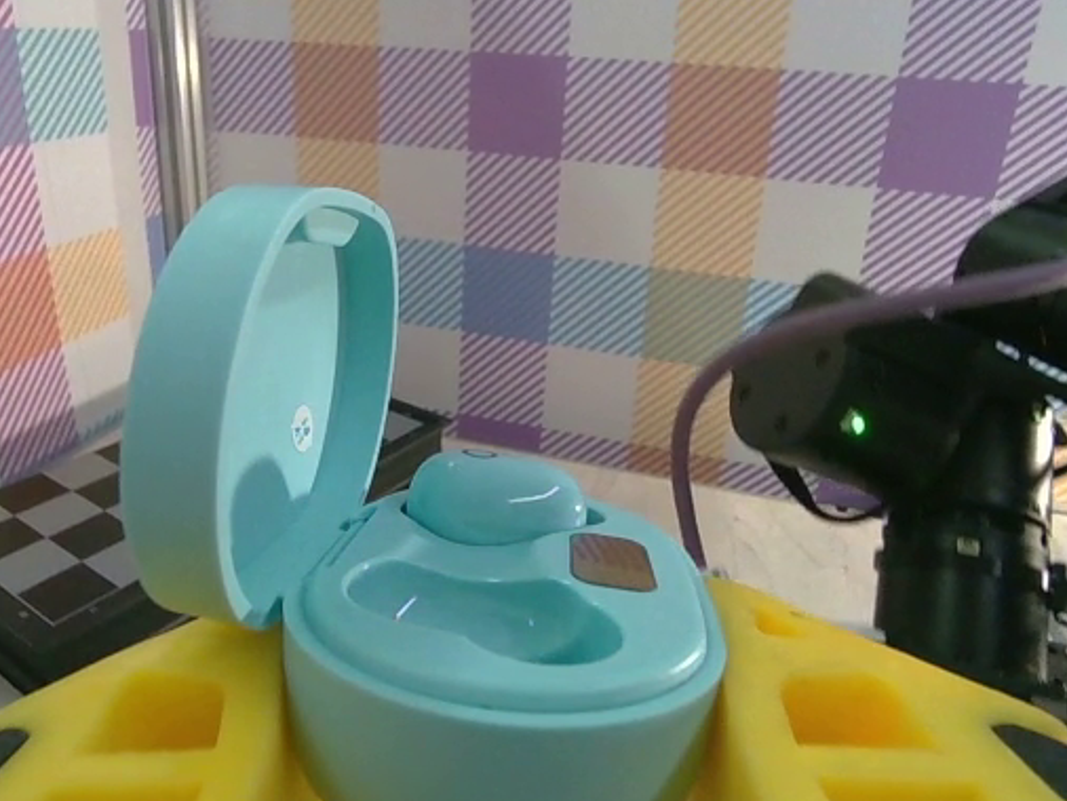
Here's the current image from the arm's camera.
(1) What's the overall length of the light blue earbud at (475,496), in centimeters? Tell me briefly.
Solution: Best guess, 2.0cm.
(2) From the camera's point of view, is the light blue earbud at (475,496) or the charging case at (526,684) farther away? Tell me briefly.
Solution: I'd go with the light blue earbud.
(3) For this image, determine the depth of the lid at (226,367). Measure in centimeters. Tell me briefly.
Solution: About 7.1cm.
